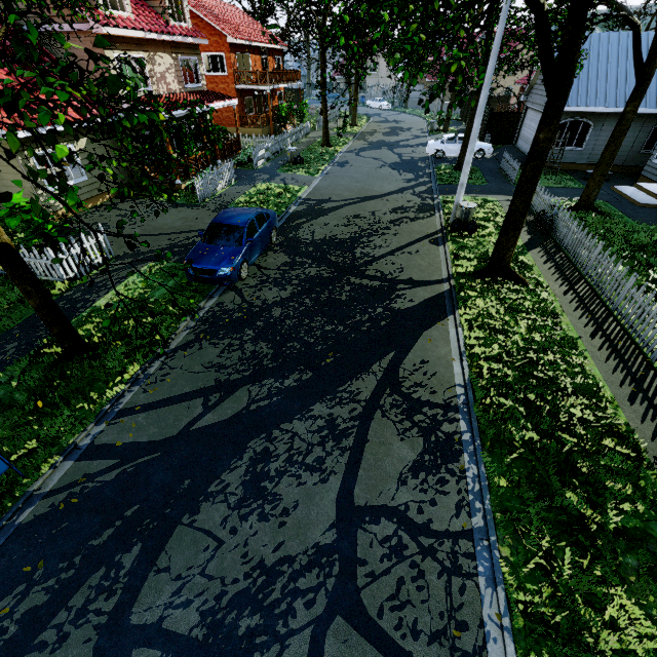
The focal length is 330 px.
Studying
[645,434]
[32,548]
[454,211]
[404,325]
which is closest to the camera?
[32,548]

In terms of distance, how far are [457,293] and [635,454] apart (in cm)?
556

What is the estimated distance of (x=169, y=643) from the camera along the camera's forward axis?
12.7 ft

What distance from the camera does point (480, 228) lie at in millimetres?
13602

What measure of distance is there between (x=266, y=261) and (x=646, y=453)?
10.6 m

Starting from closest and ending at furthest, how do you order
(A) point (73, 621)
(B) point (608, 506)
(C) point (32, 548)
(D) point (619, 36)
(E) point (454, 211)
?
(A) point (73, 621) < (C) point (32, 548) < (B) point (608, 506) < (E) point (454, 211) < (D) point (619, 36)

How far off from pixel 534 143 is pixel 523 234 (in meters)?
5.41

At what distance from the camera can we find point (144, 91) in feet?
16.1

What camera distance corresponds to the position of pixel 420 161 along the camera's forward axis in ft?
77.3

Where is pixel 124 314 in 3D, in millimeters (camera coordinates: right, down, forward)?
(-5437, -370, 8766)

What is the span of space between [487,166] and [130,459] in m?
25.1

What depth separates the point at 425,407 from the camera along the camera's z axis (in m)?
6.59

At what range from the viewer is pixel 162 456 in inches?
225

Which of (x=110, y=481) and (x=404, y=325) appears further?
(x=404, y=325)

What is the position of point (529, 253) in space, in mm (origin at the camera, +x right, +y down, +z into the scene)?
(7212, -2711, 11805)

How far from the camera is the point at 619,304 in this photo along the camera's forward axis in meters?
8.80

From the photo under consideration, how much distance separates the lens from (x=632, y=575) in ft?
14.4

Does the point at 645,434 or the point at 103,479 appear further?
the point at 645,434

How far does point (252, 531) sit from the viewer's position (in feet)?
15.8

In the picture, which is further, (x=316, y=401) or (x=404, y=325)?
(x=404, y=325)

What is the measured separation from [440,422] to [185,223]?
12761 mm

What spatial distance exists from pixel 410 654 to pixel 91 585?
4.09m

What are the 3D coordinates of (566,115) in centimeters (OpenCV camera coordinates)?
(1385, -1241, 1914)
